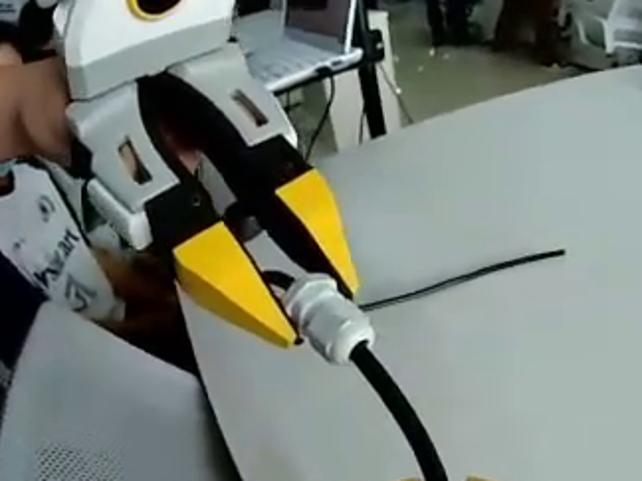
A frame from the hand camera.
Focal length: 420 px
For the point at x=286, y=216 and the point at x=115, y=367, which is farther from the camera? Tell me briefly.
The more distant is the point at x=115, y=367.
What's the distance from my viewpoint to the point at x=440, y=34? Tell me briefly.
The point at x=440, y=34 sits about 4.173 metres away.
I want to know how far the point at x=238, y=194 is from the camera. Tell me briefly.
The camera is 0.178 metres from the point at x=238, y=194.
